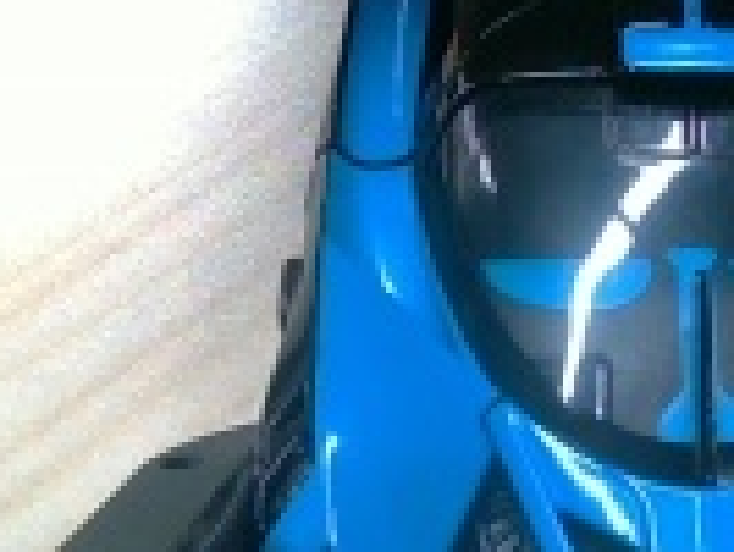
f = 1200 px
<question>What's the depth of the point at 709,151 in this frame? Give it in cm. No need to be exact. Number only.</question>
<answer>8</answer>
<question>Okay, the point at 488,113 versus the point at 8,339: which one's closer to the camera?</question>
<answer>point at 488,113</answer>
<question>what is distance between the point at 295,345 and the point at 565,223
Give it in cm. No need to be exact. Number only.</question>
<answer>2</answer>
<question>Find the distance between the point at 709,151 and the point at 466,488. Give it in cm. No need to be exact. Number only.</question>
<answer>3</answer>
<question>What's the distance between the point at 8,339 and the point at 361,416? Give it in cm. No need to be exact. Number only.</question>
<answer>6</answer>
